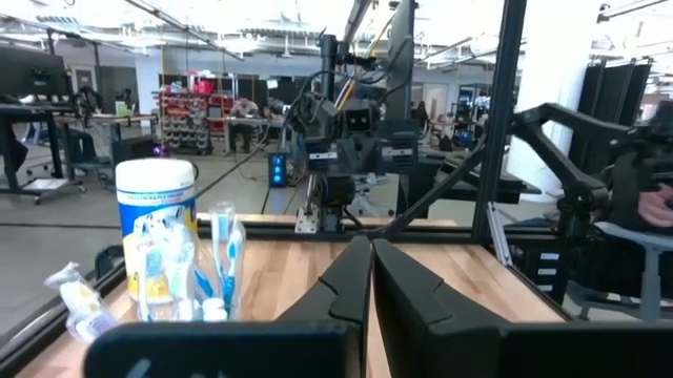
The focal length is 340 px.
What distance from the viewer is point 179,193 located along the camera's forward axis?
0.320m

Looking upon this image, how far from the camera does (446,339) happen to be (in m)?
0.053

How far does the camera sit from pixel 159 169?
31.4cm

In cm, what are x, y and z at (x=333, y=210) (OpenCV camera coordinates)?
(-0.8, 2.8, 51.3)

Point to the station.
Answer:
(189, 275)

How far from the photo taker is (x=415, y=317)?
0.214ft

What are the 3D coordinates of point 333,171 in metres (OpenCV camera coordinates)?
(-0.007, -0.027, 0.464)

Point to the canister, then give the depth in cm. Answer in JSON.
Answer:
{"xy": [156, 200], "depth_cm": 30.8}

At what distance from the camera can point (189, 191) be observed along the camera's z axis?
1.099ft

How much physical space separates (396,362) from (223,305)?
0.686ft

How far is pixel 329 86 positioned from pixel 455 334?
1.642 ft

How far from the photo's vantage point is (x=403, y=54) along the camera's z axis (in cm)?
52.6

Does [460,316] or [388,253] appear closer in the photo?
[460,316]

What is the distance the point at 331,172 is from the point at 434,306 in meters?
0.408

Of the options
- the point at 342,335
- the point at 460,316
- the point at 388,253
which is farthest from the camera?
the point at 388,253

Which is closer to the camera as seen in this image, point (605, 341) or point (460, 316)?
point (605, 341)

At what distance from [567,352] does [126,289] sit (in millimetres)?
441

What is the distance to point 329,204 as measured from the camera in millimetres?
513

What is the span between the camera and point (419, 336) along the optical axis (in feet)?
0.209
